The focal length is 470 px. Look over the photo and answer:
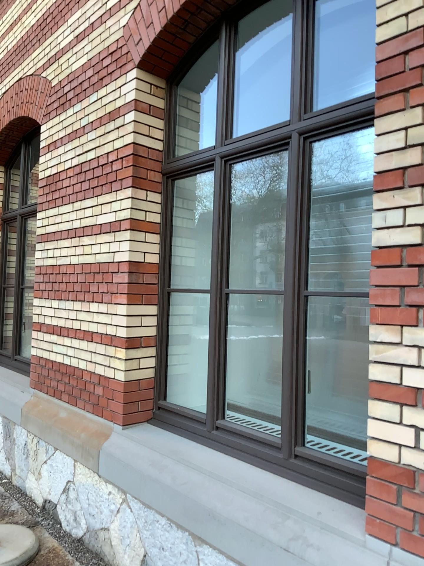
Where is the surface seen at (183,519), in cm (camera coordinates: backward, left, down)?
(-234, 14, 122)

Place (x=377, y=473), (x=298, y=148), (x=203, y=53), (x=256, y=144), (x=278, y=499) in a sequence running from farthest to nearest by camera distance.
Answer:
(x=203, y=53), (x=256, y=144), (x=298, y=148), (x=278, y=499), (x=377, y=473)

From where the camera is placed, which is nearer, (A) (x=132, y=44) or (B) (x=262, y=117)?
(A) (x=132, y=44)

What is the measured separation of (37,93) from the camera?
441cm

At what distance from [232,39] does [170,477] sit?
2.52 metres

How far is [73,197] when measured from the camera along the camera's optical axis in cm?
372

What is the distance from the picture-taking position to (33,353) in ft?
13.8

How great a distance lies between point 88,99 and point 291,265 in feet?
7.48

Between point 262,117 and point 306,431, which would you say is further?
point 262,117

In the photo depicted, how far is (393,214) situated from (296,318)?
0.79 m

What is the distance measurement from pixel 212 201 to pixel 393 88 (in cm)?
128

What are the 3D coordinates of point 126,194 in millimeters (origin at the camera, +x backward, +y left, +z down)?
(-3170, 578, -557)

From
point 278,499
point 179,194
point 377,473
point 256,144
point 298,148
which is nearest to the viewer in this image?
point 377,473

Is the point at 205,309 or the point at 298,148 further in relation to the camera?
the point at 205,309

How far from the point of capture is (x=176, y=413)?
121 inches

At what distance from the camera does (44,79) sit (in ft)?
14.1

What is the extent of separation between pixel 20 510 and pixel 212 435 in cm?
191

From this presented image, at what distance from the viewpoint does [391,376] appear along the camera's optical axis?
1.67 m

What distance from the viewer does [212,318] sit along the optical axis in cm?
275

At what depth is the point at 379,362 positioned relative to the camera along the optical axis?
171 centimetres

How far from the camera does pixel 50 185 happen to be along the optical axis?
4.09m

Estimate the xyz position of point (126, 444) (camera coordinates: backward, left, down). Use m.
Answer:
(-2.85, 0.52, 1.02)

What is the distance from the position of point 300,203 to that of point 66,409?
239 cm
